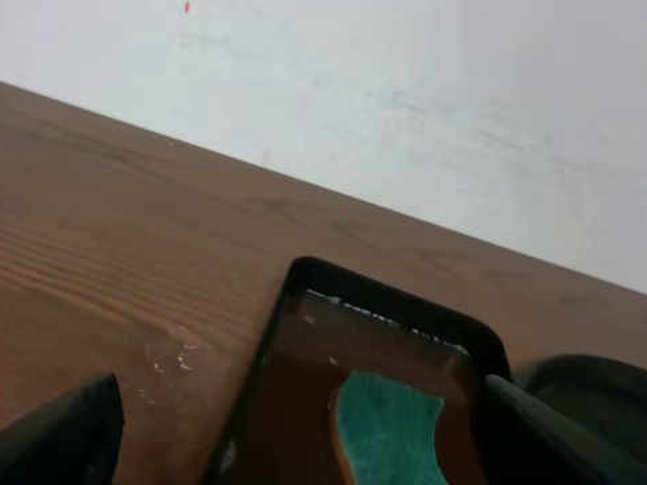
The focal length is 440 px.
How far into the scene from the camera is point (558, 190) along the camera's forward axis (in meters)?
0.61

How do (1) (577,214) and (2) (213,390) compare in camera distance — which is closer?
(2) (213,390)

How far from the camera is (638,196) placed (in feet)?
2.00

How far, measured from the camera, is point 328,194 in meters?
0.60

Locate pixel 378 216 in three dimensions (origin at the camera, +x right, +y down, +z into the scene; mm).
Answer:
(72, -35, 592)

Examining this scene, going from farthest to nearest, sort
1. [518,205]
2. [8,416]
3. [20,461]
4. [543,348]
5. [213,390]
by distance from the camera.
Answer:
1. [518,205]
2. [543,348]
3. [213,390]
4. [8,416]
5. [20,461]

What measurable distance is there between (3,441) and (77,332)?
24.9 cm

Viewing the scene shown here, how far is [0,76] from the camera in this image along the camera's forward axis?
0.54m

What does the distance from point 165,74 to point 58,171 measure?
0.19m

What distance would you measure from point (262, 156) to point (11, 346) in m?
0.40

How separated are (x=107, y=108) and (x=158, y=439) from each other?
47.3 centimetres

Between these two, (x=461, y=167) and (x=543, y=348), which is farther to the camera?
(x=461, y=167)

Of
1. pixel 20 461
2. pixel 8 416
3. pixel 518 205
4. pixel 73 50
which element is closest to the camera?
pixel 20 461

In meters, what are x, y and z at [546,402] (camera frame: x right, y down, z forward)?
(0.189, 0.136, 0.379)

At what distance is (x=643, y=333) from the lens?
0.57 meters

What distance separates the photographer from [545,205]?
2.028 feet

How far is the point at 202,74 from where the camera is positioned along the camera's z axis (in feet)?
1.77

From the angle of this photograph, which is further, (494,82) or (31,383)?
(494,82)

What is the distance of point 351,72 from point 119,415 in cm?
50.9

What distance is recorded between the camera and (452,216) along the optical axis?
630mm

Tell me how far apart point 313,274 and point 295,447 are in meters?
0.15

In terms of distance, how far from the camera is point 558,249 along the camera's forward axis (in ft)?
2.14

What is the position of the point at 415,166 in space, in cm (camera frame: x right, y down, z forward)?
(12.3, -10.2, 59.3)
